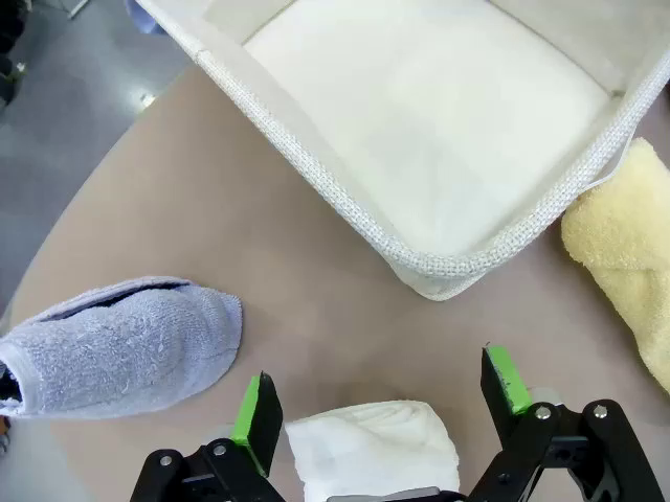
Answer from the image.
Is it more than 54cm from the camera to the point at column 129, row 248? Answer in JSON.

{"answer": false}

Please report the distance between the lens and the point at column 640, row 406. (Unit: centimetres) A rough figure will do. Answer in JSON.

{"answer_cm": 19}

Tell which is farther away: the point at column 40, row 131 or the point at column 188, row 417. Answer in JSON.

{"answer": "point at column 40, row 131"}

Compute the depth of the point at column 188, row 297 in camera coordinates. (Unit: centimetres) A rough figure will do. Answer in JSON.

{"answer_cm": 22}

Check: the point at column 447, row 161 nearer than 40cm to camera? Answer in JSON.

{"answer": true}

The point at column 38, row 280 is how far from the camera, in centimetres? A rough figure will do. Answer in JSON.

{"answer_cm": 33}

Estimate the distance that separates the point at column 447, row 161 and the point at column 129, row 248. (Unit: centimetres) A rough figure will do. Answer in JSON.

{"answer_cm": 27}

